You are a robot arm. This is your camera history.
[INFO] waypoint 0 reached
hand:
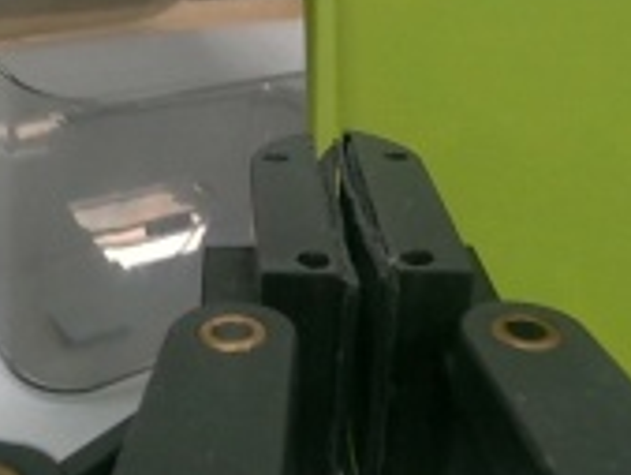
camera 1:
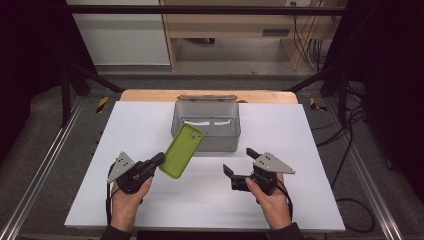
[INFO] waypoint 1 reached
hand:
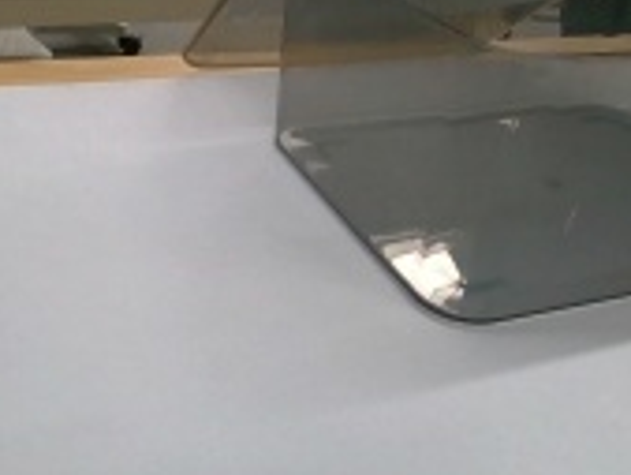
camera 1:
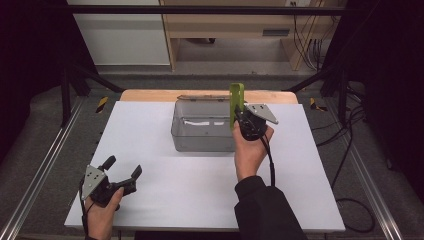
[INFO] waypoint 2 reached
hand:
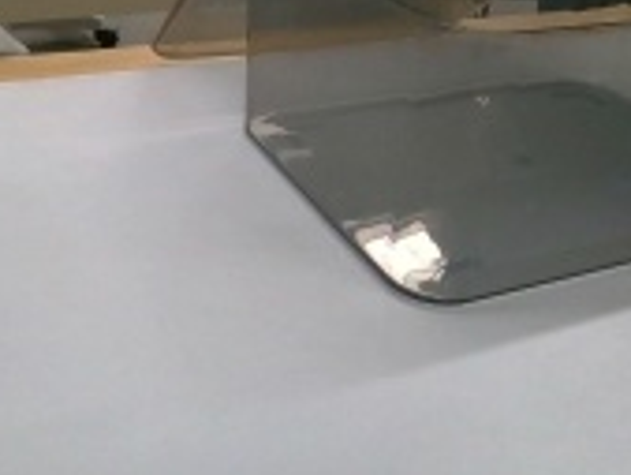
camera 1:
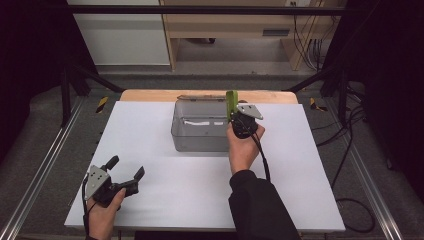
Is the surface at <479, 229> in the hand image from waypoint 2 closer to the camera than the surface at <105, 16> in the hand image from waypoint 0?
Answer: Yes
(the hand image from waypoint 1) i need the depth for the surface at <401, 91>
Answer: 27.8 cm
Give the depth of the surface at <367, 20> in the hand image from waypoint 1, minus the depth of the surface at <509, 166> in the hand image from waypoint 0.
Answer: 11.7 cm
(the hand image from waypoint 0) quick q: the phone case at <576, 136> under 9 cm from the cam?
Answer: No
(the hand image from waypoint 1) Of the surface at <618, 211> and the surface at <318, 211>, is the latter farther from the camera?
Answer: Yes
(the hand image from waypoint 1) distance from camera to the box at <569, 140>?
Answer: 25.9 cm
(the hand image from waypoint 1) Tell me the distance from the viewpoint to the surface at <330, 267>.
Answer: 30.9 cm
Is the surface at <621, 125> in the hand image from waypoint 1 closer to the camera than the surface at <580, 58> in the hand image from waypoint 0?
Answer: No
